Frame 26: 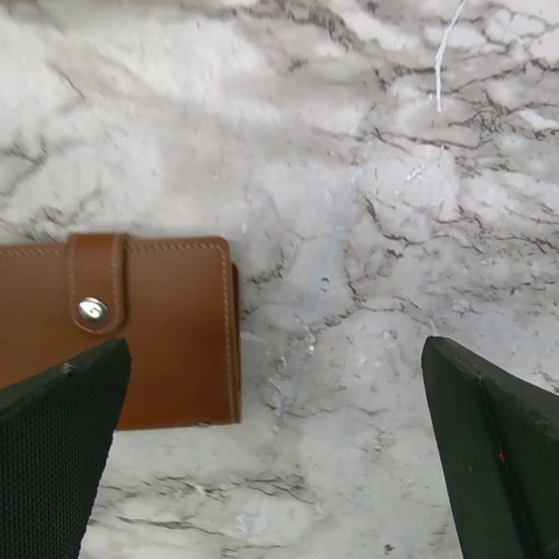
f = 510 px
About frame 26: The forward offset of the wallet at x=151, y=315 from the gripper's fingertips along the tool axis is 3.5 cm.
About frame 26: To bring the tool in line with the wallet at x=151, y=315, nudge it left.
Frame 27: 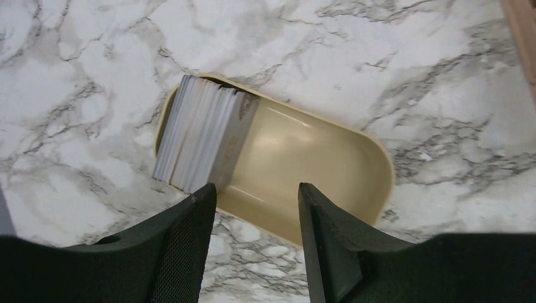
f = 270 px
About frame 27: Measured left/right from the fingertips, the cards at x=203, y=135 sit 4.2 cm left.
